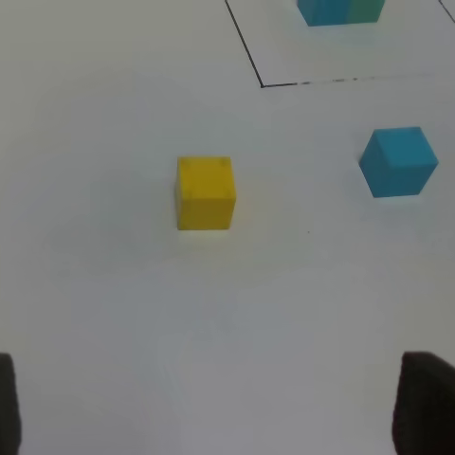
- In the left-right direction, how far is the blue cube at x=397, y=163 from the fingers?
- Around 15.3cm right.
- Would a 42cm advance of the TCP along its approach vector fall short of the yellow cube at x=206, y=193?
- no
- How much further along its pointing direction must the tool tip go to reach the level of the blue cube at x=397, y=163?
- About 32.9cm.
